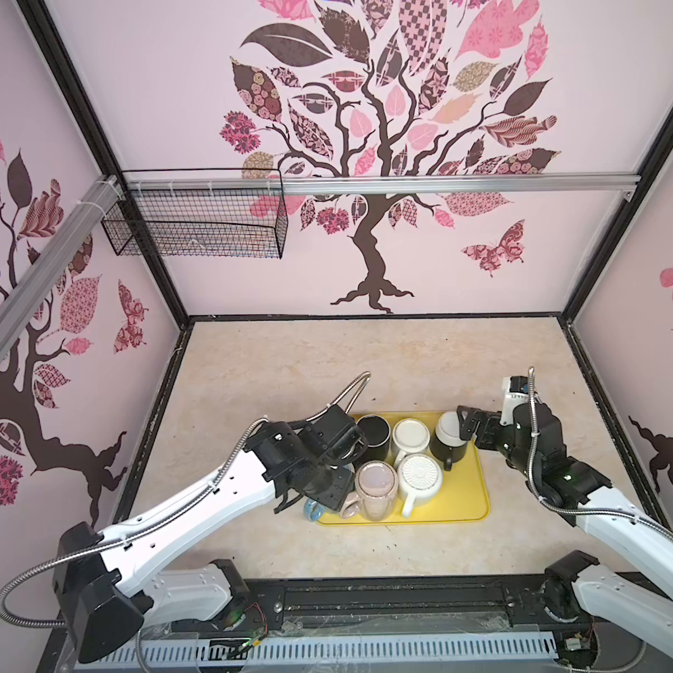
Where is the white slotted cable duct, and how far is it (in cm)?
(321, 649), 71.6 cm
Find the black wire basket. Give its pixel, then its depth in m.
(156, 211), 0.966 m
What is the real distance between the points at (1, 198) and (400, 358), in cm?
88.4
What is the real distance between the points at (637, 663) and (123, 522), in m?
0.852
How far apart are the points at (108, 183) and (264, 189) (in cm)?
32.4
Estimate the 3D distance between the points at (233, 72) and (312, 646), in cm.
107.2
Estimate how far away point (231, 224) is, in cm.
81.9
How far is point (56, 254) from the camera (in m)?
0.718
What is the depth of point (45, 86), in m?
0.730
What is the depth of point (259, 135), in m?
0.871
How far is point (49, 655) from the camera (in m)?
0.715
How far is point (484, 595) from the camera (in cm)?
76.7
